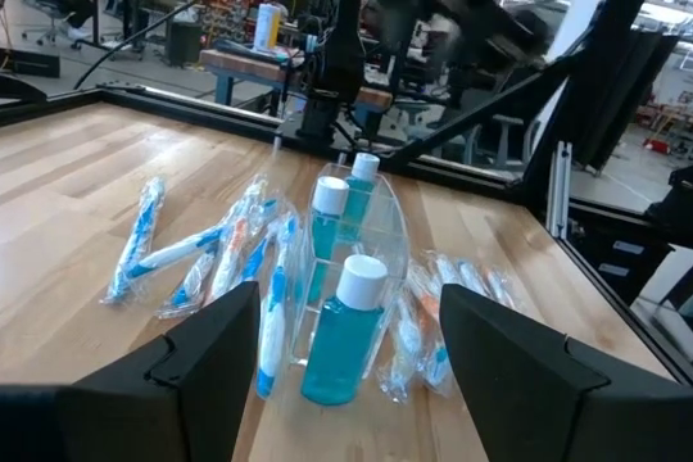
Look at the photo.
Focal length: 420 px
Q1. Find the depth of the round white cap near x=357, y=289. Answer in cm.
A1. 22 centimeters.

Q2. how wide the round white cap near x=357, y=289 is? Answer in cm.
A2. 2 centimeters.

